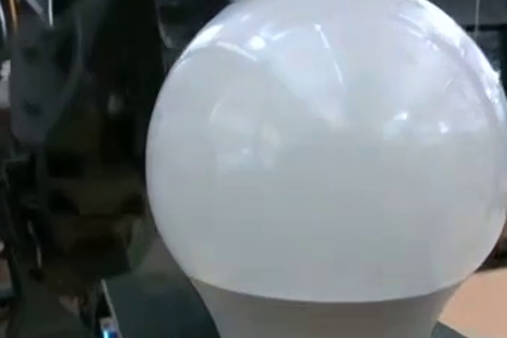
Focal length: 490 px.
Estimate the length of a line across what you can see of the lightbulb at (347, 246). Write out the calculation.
Physical size ~ 4.7 cm
Endpoints: (167, 246), (492, 246)
Size in the image = 492 - 167 = 325 px
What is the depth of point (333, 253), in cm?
6.1
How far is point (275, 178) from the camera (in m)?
0.06
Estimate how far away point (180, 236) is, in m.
0.07
